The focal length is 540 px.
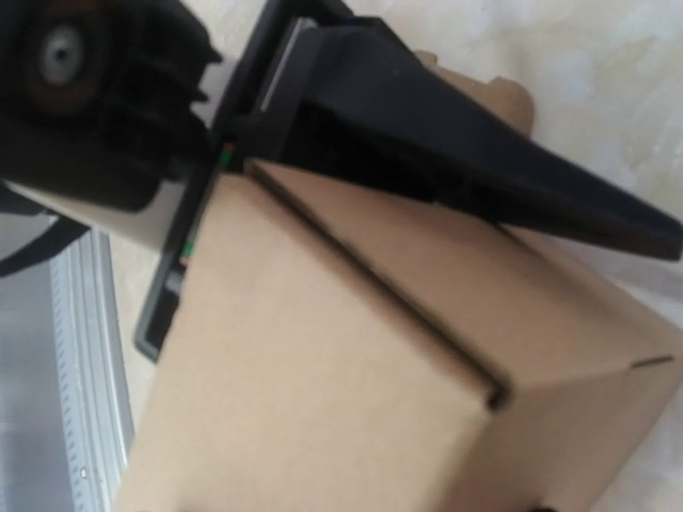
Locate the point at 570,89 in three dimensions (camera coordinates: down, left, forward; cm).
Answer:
(-5.1, -7.2, 15.5)

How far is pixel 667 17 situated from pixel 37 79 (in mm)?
157

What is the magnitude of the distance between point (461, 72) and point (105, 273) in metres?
0.34

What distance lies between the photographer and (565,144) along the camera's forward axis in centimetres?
15.5

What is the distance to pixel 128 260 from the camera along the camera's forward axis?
1.261 feet

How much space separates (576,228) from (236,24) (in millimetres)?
265

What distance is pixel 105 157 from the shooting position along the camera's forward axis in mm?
79

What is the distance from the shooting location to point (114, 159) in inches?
3.22

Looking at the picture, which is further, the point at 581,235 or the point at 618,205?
the point at 581,235

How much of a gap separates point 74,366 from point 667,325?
0.46 meters

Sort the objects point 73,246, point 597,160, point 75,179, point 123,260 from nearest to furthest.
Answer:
point 75,179
point 597,160
point 123,260
point 73,246

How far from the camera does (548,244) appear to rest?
0.15m

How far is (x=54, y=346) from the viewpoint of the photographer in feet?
1.65

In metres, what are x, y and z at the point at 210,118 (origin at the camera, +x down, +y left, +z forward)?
(-0.036, 0.032, 0.136)

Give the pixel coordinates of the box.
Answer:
(342, 363)

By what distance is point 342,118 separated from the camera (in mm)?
108

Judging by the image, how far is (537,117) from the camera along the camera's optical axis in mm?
163

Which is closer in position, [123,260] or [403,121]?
[403,121]
